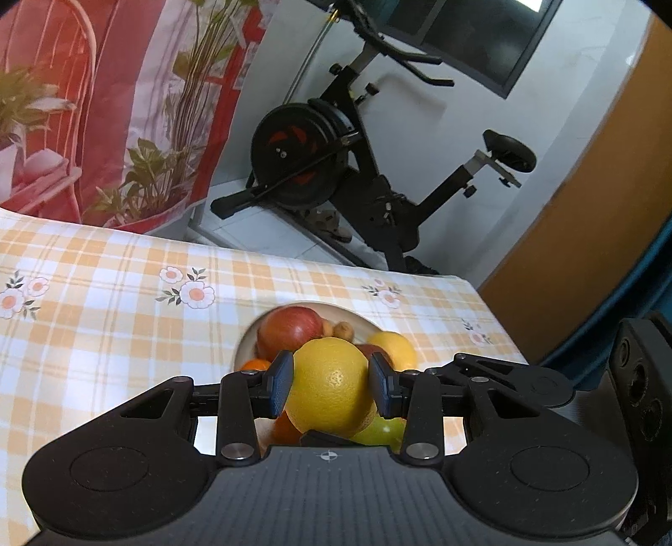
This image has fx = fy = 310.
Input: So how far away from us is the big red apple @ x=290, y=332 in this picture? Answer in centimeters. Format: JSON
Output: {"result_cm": 25.5}
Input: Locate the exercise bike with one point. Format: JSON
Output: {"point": [336, 168]}
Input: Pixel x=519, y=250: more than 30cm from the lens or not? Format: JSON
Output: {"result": true}
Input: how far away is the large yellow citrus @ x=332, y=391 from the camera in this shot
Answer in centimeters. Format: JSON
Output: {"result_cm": 14.3}
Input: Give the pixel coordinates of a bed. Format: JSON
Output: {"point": null}
